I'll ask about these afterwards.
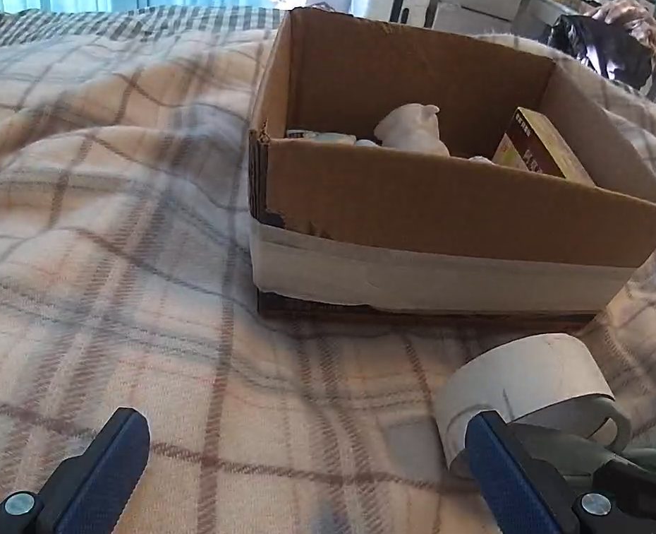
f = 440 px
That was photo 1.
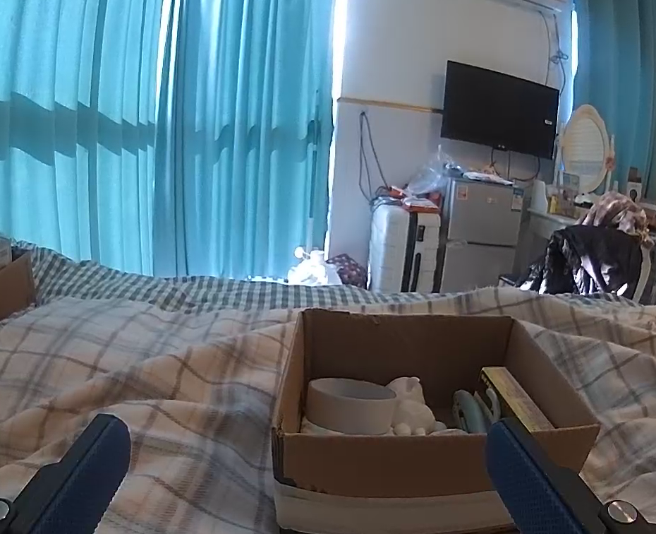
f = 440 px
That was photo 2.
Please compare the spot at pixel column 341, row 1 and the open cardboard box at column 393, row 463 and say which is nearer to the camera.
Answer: The open cardboard box at column 393, row 463
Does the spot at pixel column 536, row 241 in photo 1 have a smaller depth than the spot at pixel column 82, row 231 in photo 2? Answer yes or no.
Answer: Yes
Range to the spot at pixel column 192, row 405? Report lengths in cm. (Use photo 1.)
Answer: 13.3 centimetres
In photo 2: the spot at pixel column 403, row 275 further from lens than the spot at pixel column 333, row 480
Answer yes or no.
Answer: Yes
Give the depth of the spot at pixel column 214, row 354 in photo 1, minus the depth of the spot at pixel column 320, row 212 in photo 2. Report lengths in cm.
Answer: -225.0 centimetres
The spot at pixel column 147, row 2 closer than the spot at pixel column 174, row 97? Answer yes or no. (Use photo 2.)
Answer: Yes
